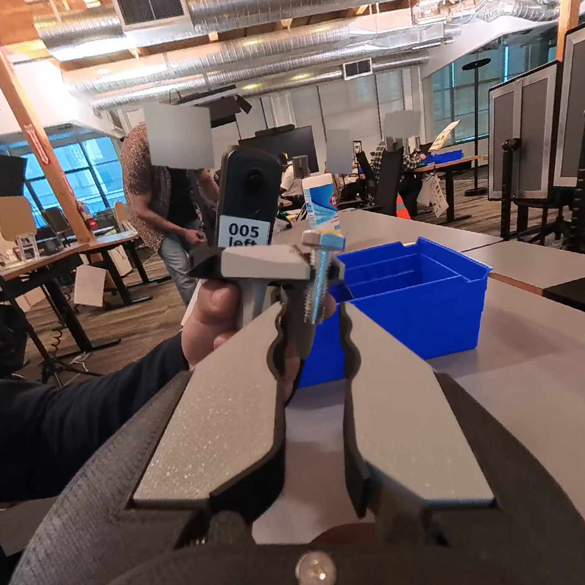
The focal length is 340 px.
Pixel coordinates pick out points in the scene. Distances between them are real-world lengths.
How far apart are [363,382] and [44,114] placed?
631.8 centimetres

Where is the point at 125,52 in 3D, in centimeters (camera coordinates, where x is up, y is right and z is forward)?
(321.1, -224.8, 540.7)

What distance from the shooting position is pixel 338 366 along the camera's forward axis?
391 millimetres

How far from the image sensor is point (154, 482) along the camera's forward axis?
0.208 feet

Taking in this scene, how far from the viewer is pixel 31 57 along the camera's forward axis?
4.65 m

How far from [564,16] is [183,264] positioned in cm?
654.8

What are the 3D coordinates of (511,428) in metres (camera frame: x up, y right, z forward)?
(-0.120, 0.193, 0.271)

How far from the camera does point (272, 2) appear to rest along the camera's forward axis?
4.23 m

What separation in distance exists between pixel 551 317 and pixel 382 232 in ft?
2.52

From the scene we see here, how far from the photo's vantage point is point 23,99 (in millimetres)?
4402

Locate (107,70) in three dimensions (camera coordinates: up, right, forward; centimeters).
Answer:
(292.6, -245.5, 531.7)

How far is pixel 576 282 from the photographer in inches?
19.70

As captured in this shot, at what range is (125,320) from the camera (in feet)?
12.04

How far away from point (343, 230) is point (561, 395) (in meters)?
1.09

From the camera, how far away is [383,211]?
7.967 feet

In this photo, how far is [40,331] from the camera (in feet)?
12.89

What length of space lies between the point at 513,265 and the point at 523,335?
27.4 centimetres
